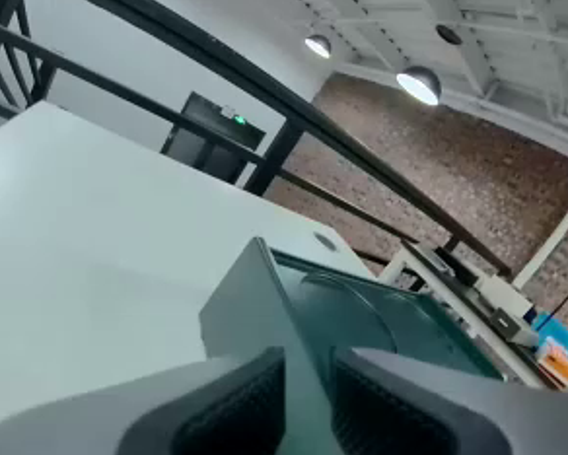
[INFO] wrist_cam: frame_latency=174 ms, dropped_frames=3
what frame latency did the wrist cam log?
174 ms
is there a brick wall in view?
yes, in the background
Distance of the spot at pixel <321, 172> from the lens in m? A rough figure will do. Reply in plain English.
The spot at pixel <321, 172> sits about 5.0 metres away.
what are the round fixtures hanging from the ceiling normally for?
lighting the room
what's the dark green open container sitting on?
the white tabletop
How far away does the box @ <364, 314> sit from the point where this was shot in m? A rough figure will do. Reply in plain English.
It's roughly 0.2 metres from the lens.
